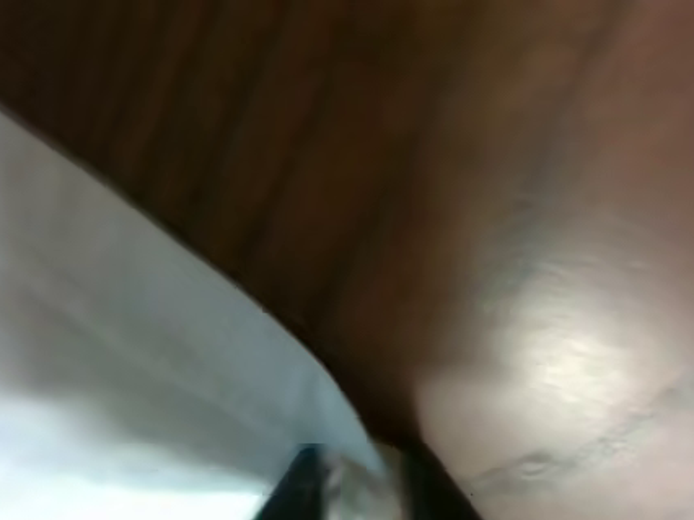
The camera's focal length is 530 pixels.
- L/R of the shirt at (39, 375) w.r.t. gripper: Left
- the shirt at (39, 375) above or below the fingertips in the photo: Above
